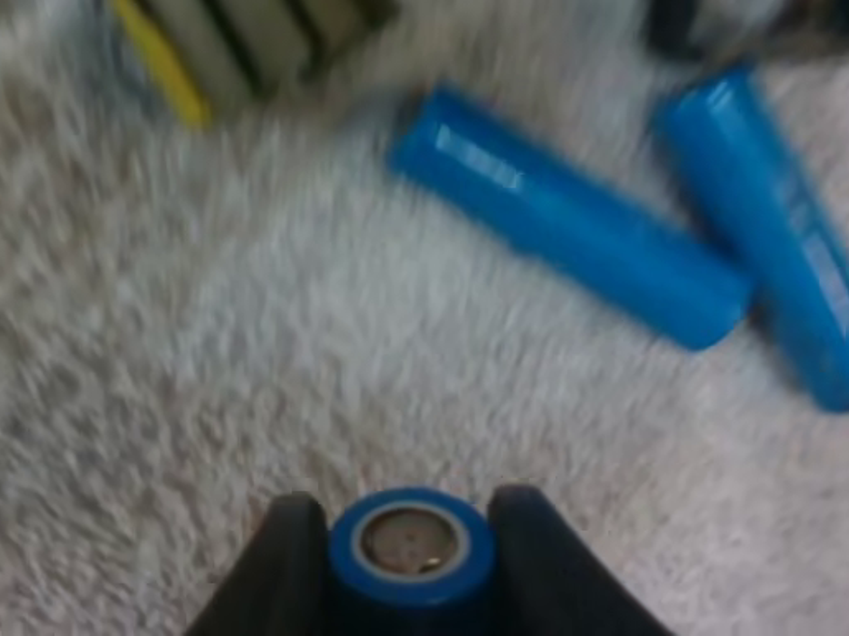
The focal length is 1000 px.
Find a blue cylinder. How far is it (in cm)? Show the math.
Pixel: (493, 173)
Edge pixels: (412, 124), (734, 324)
Apparent size = √((734 - 412)² + (324 - 124)²) = 379 px
Physical size ≈ 6.4 cm
Distance from the camera = focal length × physical size / apparent size = 1000 × 6.4 / 379 = 16.9 cm
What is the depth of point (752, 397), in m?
0.189
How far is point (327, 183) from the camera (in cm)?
17.9
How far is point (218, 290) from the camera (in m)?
0.178
